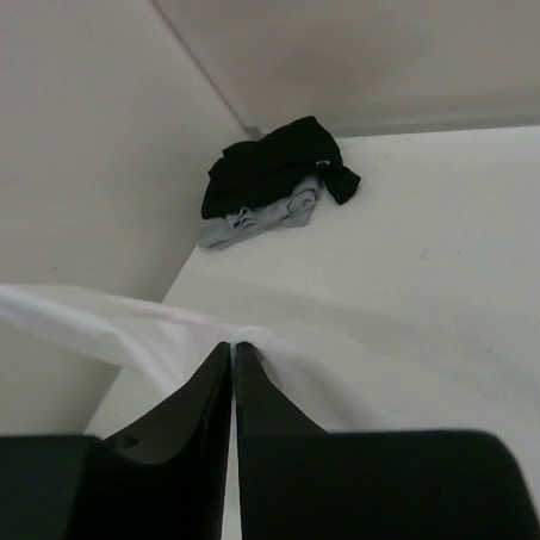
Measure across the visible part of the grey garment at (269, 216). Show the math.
Actual span ≈ 22.8 cm
Endpoints: (200, 246), (321, 194)
Apparent span = sqrt((321 - 200)^2 + (246 - 194)^2) = 132 px
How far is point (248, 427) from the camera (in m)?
0.083
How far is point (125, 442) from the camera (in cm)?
7.4
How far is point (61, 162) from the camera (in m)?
0.732
